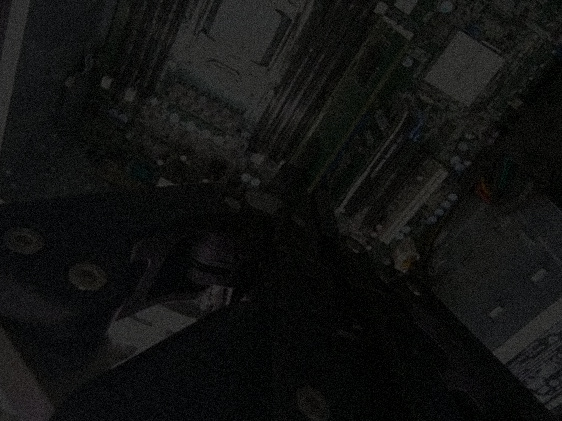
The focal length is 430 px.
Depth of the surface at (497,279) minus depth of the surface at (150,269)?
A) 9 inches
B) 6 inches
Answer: A
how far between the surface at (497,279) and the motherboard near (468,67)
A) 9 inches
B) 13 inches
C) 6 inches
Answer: C
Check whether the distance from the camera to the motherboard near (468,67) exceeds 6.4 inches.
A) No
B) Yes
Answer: B
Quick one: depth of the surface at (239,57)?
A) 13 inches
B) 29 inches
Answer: A
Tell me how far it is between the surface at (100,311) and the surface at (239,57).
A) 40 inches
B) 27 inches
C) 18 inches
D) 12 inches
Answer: D
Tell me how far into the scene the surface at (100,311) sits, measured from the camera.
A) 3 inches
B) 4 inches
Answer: A
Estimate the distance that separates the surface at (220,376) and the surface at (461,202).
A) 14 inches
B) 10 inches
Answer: A
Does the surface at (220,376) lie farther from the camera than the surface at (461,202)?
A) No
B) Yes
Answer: A
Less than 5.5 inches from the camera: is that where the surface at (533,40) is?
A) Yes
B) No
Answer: B
